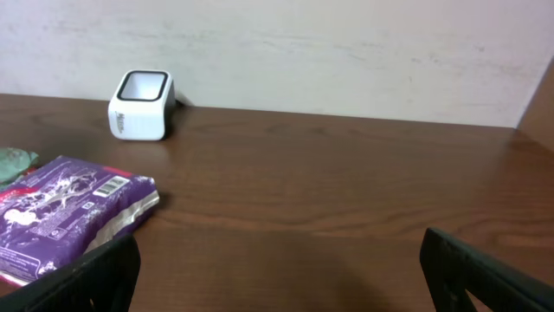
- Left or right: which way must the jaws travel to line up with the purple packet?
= left
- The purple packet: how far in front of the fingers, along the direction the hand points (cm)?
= 14.0
